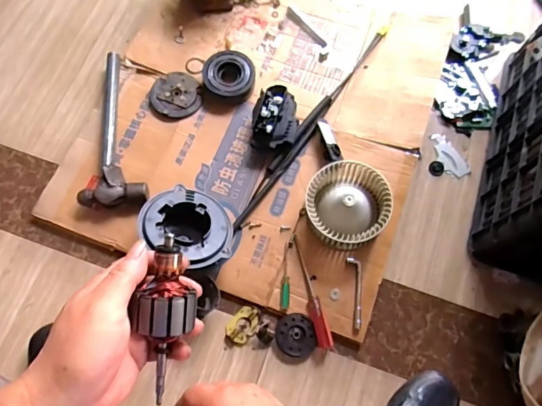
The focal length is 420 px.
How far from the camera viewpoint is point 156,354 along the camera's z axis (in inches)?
13.70

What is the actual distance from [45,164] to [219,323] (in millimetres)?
465

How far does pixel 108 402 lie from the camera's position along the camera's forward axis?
0.293 m

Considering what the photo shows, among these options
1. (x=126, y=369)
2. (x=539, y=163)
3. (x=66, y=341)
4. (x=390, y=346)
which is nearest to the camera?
(x=66, y=341)

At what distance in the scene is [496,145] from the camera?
2.726 ft

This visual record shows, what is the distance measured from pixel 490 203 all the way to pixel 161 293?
0.648m

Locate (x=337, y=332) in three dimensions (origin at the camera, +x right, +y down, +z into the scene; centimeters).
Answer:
(11.3, 22.2, 72.4)

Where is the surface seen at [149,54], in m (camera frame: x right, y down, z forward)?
(-0.259, -0.316, 0.902)

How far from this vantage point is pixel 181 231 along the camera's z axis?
750 mm

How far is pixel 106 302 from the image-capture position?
28.0cm

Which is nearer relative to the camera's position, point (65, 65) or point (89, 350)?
point (89, 350)

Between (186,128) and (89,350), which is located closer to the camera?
(89,350)

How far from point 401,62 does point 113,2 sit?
66.1 centimetres

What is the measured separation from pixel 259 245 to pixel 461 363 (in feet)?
1.313

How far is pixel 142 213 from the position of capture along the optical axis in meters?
0.708

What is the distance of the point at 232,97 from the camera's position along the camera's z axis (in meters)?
0.859

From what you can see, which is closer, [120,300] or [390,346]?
[120,300]

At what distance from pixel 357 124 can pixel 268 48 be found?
263 mm

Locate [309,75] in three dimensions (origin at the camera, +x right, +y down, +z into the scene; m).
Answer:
(0.082, -0.268, 0.888)

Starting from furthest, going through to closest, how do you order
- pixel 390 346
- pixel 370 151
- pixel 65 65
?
pixel 65 65 → pixel 370 151 → pixel 390 346

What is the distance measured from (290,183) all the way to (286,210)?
55 millimetres

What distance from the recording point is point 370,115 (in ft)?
2.767

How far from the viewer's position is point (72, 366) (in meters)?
0.261
